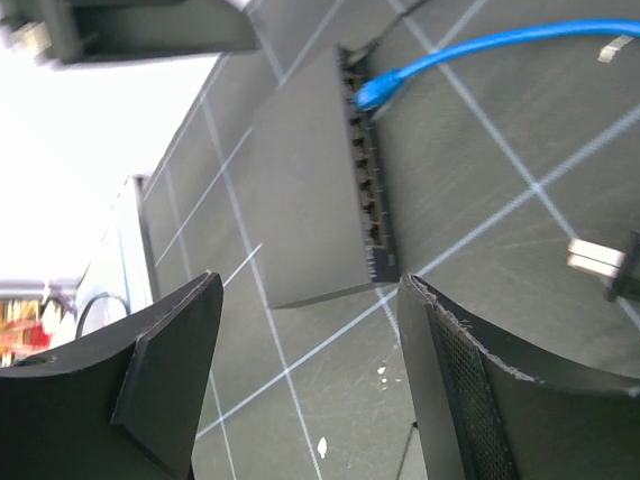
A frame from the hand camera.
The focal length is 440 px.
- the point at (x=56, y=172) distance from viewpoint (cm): 57.9
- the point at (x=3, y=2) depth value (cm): 16.1
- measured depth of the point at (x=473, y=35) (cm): 23.5
